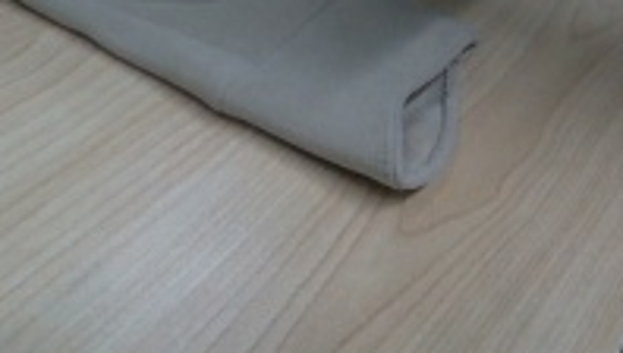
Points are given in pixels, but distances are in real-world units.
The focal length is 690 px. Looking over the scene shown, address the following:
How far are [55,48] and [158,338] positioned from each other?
112 millimetres

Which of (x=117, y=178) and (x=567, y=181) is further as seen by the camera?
(x=567, y=181)

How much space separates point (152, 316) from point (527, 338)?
0.086m

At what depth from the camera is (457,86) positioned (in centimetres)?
22.7

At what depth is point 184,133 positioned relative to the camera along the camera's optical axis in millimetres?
193

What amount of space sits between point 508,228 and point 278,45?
88 millimetres

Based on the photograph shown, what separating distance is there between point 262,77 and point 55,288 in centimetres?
9.0

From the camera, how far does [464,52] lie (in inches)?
9.27

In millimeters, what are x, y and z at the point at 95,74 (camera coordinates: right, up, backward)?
(-66, 31, -206)

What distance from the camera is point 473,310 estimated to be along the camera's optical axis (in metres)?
0.165

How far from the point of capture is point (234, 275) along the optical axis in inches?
6.29

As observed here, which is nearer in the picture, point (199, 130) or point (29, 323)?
point (29, 323)

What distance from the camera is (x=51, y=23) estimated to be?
0.727 feet

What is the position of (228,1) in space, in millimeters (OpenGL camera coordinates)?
(-29, 59, -233)

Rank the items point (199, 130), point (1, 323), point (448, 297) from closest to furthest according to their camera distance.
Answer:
point (1, 323)
point (448, 297)
point (199, 130)

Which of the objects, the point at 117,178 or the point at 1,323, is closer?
the point at 1,323

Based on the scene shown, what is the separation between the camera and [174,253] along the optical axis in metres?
0.161

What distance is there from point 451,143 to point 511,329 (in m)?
0.062

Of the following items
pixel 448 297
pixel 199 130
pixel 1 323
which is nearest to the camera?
pixel 1 323

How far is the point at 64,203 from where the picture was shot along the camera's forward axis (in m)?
0.167

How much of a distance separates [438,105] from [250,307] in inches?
3.79

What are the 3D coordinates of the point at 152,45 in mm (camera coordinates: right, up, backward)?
(-50, 41, -214)

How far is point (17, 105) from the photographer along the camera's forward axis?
0.190 meters
